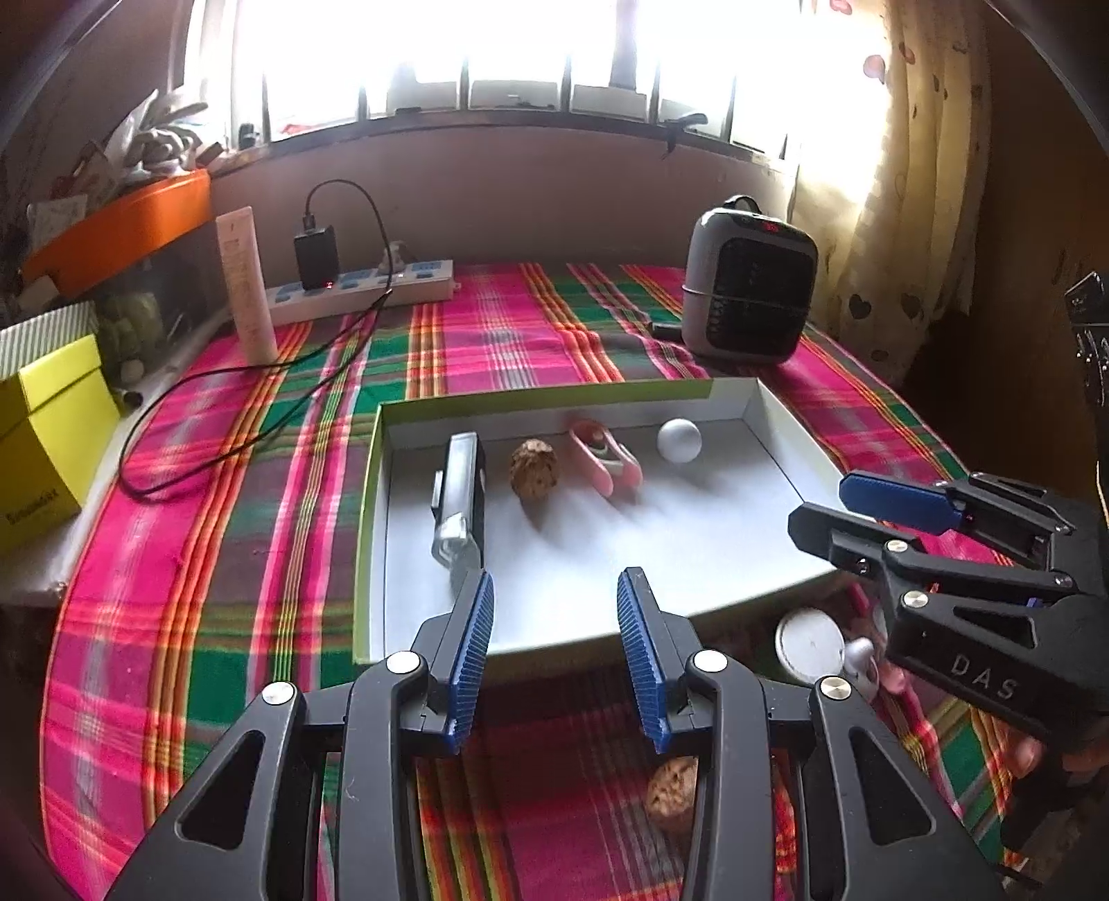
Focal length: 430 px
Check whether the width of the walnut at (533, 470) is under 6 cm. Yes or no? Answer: yes
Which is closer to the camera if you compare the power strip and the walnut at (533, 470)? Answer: the walnut
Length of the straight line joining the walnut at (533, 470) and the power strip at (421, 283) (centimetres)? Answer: ~30.2 cm
